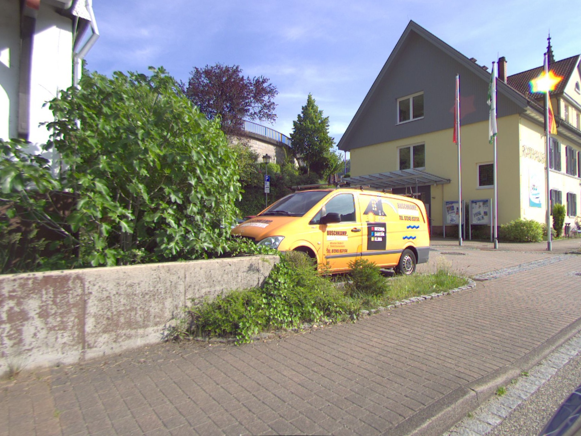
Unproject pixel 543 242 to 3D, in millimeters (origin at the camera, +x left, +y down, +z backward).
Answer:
(-12540, 1158, -17711)

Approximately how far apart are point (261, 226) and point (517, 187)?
18035mm

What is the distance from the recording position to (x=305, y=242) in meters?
6.23

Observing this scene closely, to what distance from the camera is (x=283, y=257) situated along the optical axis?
5064 mm

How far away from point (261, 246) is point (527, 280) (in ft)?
20.9

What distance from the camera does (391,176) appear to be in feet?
72.3

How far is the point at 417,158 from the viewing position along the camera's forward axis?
27020 mm

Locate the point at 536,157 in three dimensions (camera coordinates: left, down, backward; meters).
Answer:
(-14.01, -3.32, -20.32)

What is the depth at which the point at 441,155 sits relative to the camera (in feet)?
77.9

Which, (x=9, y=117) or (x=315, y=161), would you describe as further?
(x=315, y=161)

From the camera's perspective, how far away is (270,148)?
36.4m

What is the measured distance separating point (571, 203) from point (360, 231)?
2495 centimetres

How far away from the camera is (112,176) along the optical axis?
4856mm

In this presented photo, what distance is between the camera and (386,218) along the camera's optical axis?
7686 millimetres

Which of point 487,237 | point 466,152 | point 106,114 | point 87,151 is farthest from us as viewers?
point 466,152

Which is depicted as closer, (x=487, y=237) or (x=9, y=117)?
(x=9, y=117)

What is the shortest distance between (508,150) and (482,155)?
1373 mm

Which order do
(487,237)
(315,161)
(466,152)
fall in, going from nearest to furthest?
(487,237), (466,152), (315,161)

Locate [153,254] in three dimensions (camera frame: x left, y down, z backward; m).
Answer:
(1.72, 0.44, -4.57)

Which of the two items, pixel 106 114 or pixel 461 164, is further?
pixel 461 164

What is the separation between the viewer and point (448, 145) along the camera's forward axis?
22135 mm

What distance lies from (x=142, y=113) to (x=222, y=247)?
6.41 feet

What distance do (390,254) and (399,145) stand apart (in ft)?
62.0
